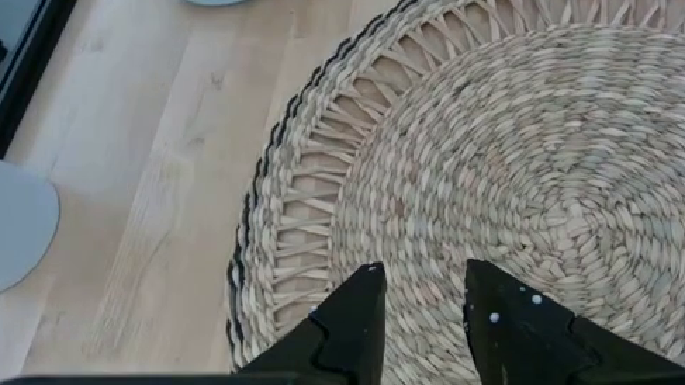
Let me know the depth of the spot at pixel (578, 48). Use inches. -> 9.7 in
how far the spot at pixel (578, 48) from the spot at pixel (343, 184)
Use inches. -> 6.1 in
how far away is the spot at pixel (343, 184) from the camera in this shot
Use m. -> 0.270 m
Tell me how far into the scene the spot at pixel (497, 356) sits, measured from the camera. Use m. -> 0.080 m
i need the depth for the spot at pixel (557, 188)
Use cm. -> 22.0 cm
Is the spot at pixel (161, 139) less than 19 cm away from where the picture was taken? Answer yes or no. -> No
